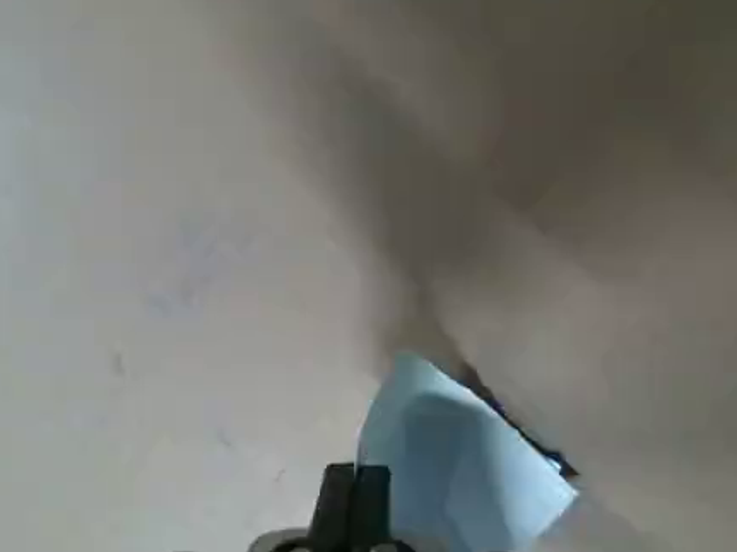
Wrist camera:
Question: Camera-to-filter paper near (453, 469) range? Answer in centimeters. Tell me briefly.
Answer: The scene depth at the filter paper near (453, 469) is 17.3cm.

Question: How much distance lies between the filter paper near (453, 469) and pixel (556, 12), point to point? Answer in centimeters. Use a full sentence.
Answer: The estimated distance from pixel (556, 12) to the filter paper near (453, 469) is 11.4cm.

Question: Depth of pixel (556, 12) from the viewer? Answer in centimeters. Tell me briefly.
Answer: The z-distance from the camera to pixel (556, 12) is 14.3cm.

